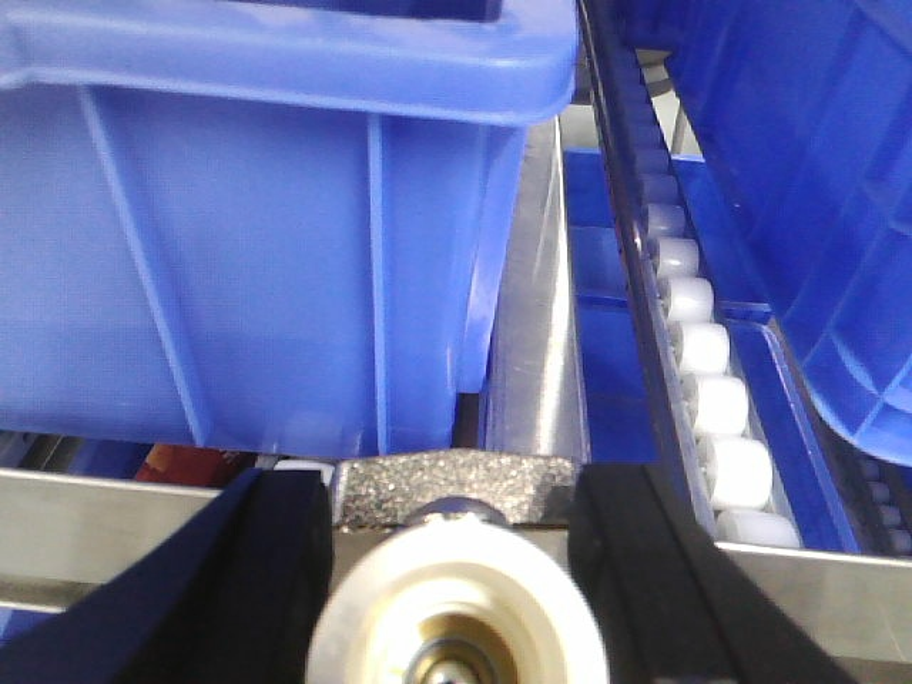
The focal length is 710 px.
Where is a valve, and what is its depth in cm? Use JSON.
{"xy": [453, 606], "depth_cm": 9.3}
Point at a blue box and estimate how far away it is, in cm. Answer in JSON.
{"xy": [272, 242], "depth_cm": 20.5}
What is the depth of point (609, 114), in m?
0.54
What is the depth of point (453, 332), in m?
0.23
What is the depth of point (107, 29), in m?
0.14
